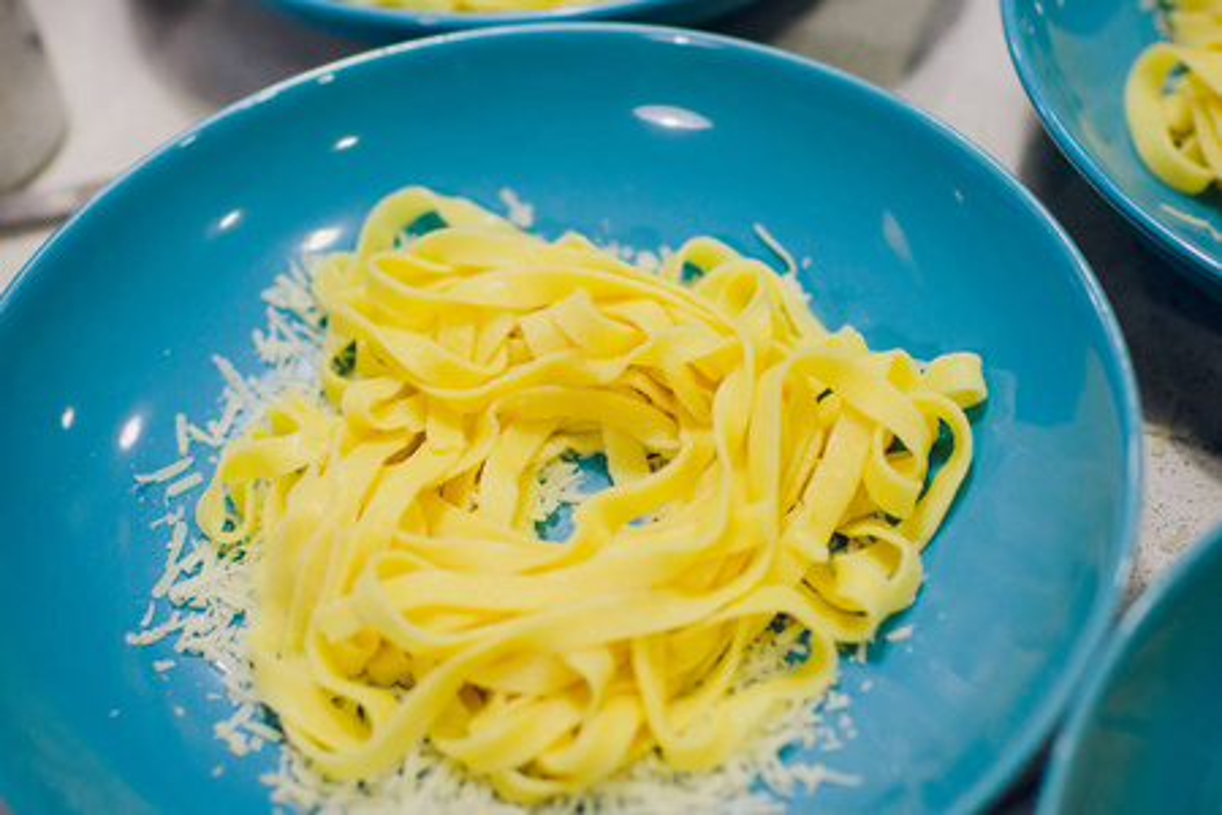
Query: Estimate the physical length of the yellow fettuccine noodle at 639,558 from the picture. Use millimetres. Digits only.
Result: 150
Query: Find the distance between the yellow fettuccine noodle at 639,558 and the camera. Use millimetres. Digits only.
Result: 308
